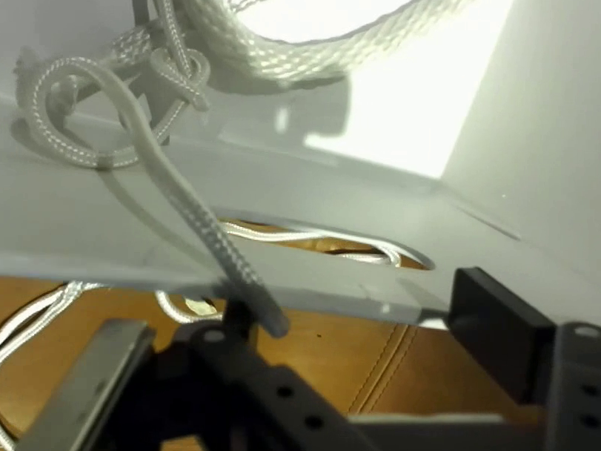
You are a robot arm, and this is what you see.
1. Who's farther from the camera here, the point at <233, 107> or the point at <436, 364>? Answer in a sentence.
Given the point at <233, 107> and the point at <436, 364>, the farther one from the lens is the point at <436, 364>.
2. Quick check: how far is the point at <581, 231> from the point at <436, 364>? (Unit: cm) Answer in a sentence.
The estimated distance from the point at <436, 364> to the point at <581, 231> is 13.4cm.
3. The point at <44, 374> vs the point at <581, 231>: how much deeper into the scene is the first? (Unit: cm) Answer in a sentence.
Taking the point at <581, 231> as the reference, the point at <44, 374> is farther away by 5.6cm.
